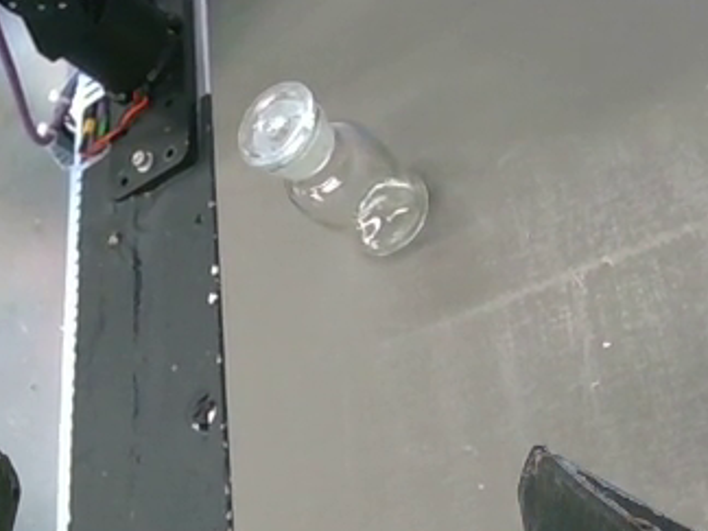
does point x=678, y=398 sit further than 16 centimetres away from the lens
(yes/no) Yes.
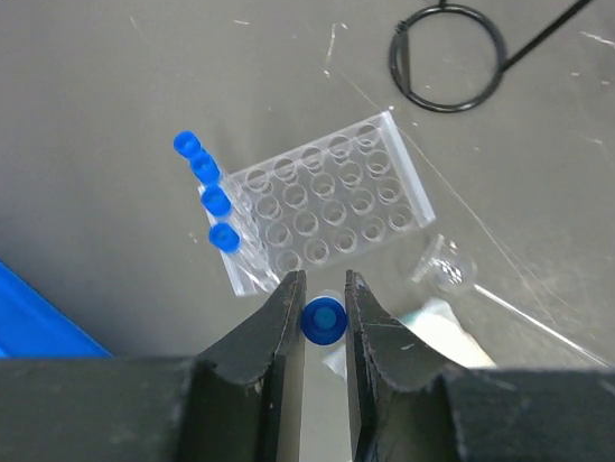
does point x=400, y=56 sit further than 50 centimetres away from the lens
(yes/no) No.
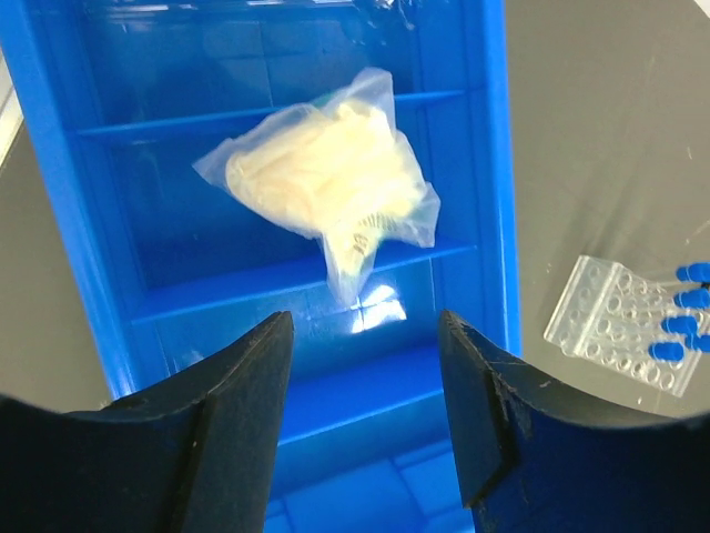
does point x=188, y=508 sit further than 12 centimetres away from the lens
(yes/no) No.
